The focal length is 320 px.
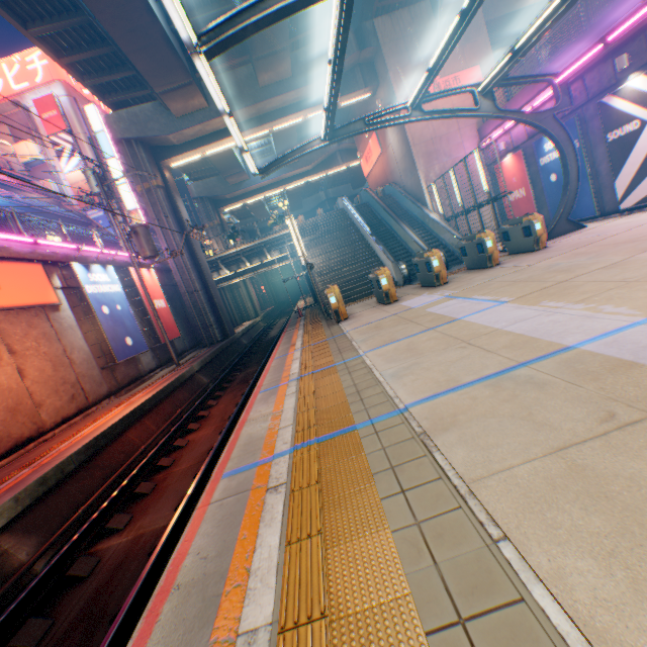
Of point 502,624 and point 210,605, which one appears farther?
point 210,605

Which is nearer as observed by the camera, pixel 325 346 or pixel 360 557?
pixel 360 557

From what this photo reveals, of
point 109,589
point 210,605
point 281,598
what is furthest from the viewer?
point 109,589

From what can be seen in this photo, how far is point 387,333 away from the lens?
7.87 meters

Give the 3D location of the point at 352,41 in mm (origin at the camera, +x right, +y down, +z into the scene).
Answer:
(1758, -17175, 19734)

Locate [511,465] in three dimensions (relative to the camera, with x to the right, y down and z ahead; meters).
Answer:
(1.42, 1.08, 2.45)

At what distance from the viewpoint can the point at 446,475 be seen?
2.62 meters

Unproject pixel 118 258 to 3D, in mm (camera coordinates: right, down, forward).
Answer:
(-11450, -3647, 18094)

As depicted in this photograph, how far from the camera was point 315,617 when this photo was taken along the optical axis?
6.17 ft

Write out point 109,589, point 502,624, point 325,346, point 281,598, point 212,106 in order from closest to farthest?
point 502,624, point 281,598, point 109,589, point 325,346, point 212,106

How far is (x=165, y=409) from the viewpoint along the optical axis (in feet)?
37.8

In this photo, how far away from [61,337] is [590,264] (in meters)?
16.5

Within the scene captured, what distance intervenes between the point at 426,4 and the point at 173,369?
25487mm

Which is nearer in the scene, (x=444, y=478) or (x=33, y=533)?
(x=444, y=478)

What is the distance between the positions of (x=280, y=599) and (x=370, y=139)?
29.7 metres

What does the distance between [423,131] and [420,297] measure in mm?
14555

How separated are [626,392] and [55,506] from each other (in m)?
9.40

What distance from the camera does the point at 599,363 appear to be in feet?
11.1

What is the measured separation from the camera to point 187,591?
2412mm

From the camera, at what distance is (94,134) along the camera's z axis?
42438 mm

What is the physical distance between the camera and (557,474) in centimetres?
223

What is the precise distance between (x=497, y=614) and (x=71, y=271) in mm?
16873

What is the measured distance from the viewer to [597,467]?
2.17m
